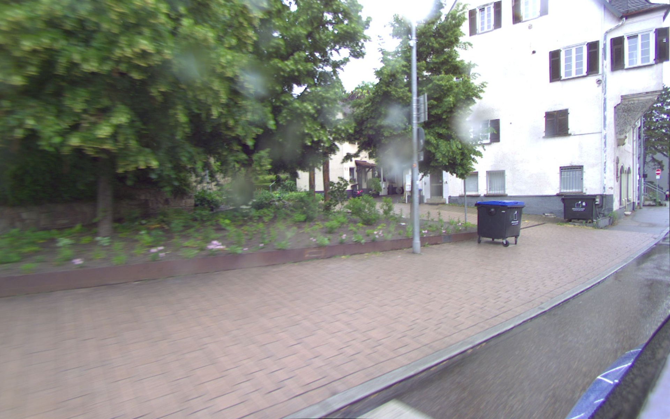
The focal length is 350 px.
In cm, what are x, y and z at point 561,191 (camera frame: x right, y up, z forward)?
(1153, 66, 1732)

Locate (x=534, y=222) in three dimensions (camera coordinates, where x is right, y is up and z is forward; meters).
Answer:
(8.99, -0.72, 15.28)

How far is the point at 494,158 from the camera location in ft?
62.7

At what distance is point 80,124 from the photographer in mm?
5186

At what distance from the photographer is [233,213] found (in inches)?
460

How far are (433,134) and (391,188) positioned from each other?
63.0 feet

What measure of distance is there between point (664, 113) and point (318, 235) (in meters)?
65.0

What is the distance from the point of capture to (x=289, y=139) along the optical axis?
33.1ft

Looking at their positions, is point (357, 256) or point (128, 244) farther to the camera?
point (357, 256)

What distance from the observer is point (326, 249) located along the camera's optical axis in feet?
25.1

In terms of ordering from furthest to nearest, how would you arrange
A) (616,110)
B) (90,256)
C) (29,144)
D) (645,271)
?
(616,110), (645,271), (29,144), (90,256)

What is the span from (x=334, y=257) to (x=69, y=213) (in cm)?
832

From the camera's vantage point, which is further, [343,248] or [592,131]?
[592,131]

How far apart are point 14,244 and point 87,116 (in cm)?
270

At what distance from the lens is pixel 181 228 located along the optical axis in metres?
8.11

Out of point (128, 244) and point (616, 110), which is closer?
point (128, 244)

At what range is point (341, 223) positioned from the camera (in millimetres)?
10216

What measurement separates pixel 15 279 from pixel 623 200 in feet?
76.6

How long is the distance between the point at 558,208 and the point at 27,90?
20359 millimetres

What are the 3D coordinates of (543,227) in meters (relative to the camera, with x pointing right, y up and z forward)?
(8.63, -0.84, 14.03)

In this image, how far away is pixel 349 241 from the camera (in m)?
8.20

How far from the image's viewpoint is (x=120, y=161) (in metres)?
5.51

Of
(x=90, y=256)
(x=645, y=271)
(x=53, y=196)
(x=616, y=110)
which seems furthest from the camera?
(x=616, y=110)
